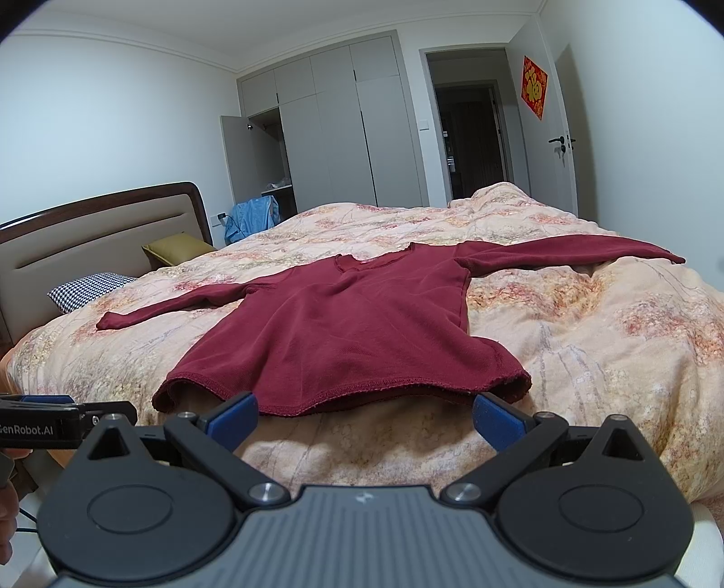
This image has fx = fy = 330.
The depth of pixel 207,324 is 51.4 cm.
The distance from the camera to pixel 340,182 is 317.6 cm.
The camera is separated from pixel 583,402 by 20.6 cm.
The Euclidean distance from pixel 583,402 to pixel 479,381 measures 8.6 cm.
Measured from the camera, pixel 479,381 is 24.7 cm away.
